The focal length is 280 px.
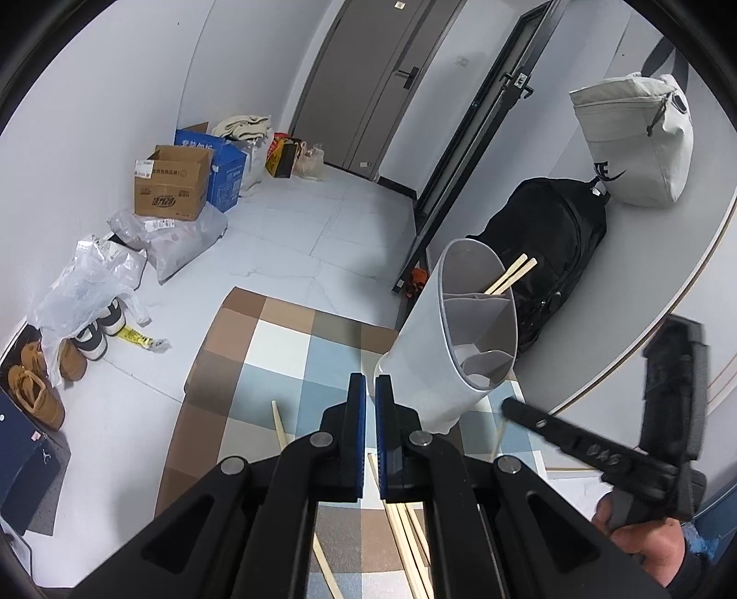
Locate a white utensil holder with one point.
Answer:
(454, 341)

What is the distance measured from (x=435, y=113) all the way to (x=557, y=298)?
6.891 ft

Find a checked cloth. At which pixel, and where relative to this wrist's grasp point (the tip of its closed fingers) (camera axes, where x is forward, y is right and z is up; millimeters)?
(277, 369), offset (145, -92, -21)

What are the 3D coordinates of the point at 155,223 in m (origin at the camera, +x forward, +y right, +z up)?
(0.731, -0.723, 0.310)

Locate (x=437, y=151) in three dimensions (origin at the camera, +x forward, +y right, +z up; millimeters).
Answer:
(2023, 578, 1350)

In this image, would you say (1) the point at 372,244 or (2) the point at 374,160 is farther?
(2) the point at 374,160

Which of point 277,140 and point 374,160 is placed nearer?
point 277,140

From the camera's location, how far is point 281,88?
151.5 cm

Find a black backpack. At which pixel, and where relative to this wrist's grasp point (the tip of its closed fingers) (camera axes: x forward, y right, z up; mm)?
(548, 258), offset (256, 293, 125)

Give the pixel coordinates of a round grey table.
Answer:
(645,277)

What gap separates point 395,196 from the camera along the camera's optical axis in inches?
86.55

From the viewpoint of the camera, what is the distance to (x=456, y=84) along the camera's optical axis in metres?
1.603

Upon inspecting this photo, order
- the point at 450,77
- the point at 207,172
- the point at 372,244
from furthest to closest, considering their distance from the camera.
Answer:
the point at 450,77
the point at 372,244
the point at 207,172

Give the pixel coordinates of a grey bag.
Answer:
(640, 143)

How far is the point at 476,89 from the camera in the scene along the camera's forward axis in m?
1.598

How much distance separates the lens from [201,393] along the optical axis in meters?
0.219

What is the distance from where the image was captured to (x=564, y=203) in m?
0.373

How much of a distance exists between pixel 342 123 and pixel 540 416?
245.4 centimetres

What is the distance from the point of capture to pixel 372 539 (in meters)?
0.186

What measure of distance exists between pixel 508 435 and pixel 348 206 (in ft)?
5.354

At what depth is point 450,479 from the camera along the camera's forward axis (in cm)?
6.1

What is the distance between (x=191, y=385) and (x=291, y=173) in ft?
5.890
